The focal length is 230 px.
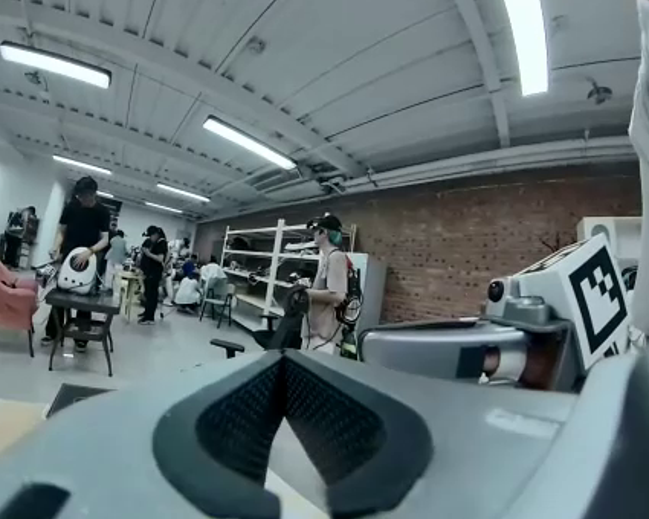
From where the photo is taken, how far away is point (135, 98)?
1.792m

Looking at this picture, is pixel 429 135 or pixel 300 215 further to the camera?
pixel 300 215

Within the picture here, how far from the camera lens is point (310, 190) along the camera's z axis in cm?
395.3

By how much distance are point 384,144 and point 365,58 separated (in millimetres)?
1315

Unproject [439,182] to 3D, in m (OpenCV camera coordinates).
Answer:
(1.454, -0.930, 2.752)

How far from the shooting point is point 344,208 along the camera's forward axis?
3.658 metres

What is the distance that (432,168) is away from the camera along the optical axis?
8.003ft

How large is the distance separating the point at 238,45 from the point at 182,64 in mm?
543

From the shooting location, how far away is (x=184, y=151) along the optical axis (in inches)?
122.46

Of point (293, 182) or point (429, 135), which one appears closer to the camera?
point (429, 135)

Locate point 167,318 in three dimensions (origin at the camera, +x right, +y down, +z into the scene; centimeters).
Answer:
(-261.2, 106.0, 329.9)

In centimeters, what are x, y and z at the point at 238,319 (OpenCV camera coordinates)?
(-152.1, 112.7, 395.8)

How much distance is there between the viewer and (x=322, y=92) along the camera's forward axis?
1948 millimetres

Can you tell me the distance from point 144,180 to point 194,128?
2.651 metres

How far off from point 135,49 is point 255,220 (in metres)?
4.265

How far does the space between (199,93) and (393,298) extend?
333.2 cm

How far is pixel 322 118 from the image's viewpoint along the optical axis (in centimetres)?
234.8

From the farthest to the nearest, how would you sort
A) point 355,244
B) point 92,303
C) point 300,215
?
point 300,215
point 355,244
point 92,303

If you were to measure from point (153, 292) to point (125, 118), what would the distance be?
2.645 meters

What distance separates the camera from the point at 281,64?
5.245 feet

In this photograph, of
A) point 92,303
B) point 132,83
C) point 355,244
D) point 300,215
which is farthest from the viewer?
point 300,215

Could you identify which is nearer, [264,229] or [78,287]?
[78,287]

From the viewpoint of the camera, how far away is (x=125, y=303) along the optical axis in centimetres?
291.4
